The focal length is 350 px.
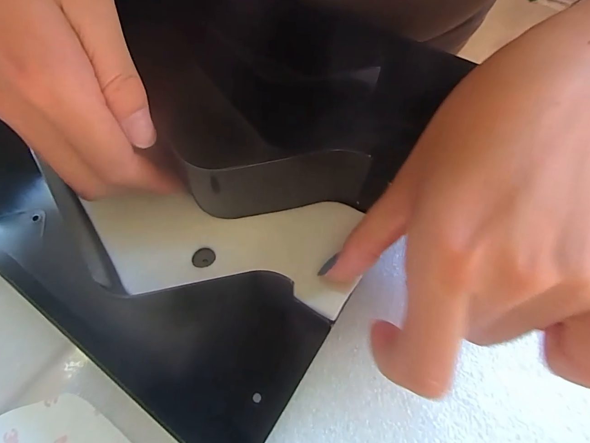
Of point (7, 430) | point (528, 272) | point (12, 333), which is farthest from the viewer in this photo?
point (12, 333)

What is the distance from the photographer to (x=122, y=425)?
14.1 cm

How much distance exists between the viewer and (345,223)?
0.17m

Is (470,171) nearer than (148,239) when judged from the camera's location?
Yes

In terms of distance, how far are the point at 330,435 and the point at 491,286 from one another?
8.7 cm

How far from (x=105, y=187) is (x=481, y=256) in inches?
5.65

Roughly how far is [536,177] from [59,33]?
15.6cm

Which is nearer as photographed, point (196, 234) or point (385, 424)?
point (385, 424)

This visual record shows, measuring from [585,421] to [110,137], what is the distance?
0.703 feet

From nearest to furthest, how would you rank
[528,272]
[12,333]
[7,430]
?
[528,272] → [7,430] → [12,333]

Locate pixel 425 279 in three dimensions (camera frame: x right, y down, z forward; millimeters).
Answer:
(40, 17, 112)

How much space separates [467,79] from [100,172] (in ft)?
0.48

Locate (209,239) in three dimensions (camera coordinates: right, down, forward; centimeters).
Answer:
(-4.3, 0.9, 16.9)

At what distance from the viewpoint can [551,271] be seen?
10.4 centimetres

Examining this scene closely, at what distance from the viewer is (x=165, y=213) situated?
17.1 centimetres

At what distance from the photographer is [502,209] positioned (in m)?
0.11

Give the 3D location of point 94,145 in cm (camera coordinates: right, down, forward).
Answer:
(-7.8, -3.0, 12.7)

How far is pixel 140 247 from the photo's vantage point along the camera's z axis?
0.16 metres

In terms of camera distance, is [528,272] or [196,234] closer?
[528,272]

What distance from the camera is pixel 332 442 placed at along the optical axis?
14.2 cm

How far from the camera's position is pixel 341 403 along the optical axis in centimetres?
14.8

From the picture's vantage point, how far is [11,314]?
0.16 m

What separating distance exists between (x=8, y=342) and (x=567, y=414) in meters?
0.24
